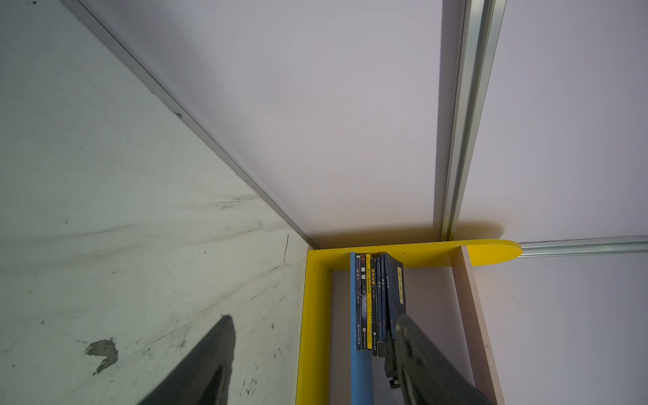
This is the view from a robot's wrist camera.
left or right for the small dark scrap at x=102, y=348 left
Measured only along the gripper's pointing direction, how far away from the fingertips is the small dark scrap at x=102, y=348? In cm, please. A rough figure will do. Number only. 8
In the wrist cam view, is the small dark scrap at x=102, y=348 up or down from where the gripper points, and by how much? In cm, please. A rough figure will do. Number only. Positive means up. -13
